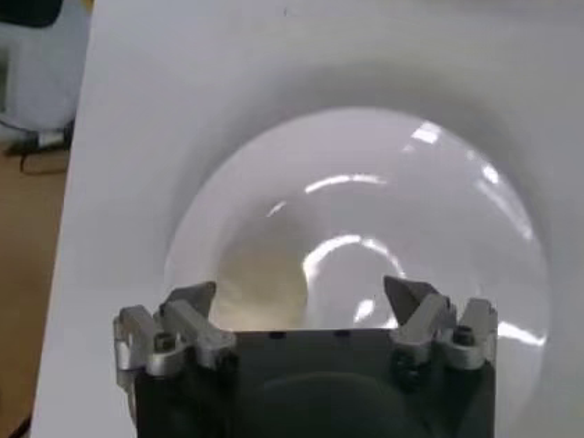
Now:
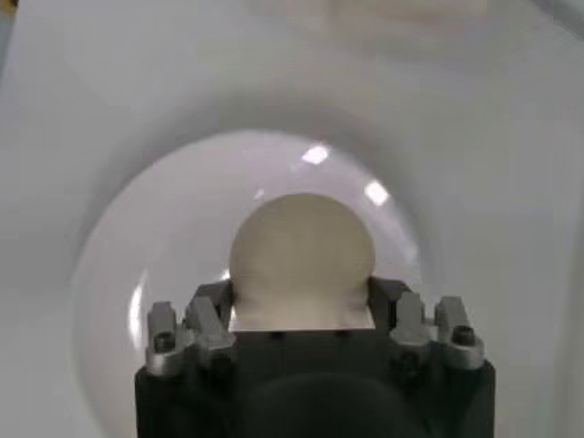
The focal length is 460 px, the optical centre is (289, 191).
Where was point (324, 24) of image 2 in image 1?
out of view
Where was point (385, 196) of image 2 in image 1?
[499, 177]
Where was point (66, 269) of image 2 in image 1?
[157, 263]
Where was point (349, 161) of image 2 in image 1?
[455, 137]
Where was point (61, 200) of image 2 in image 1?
[149, 194]
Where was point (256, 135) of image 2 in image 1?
[348, 113]
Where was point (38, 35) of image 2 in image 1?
[116, 24]
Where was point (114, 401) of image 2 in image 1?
hidden
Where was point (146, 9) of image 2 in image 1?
out of view
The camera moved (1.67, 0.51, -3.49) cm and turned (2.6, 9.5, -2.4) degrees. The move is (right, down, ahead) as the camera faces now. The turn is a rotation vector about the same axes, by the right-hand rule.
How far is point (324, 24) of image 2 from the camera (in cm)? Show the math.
In image 1: out of view, so can't triangulate
Depth by eye ≈ 44.6 cm
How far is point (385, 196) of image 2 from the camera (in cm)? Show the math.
In image 1: (499, 177)
Lens distortion: small
Corrected for the turn = (499, 177) rotated by (-2.6, -9.5, 2.4) degrees = (413, 205)
Disparity in x = 413 - 385 = 28 px
Pixels from centre = 413 - 289 = 124 px
Depth = (focal length * move right - pixels from centre * move ahead) / disparity = (460 * 1.67 - 124 * (-3.49)) / 28 = (768.2 - (-432.76)) / 28 = 1200.96 / 28 = 42.9 cm
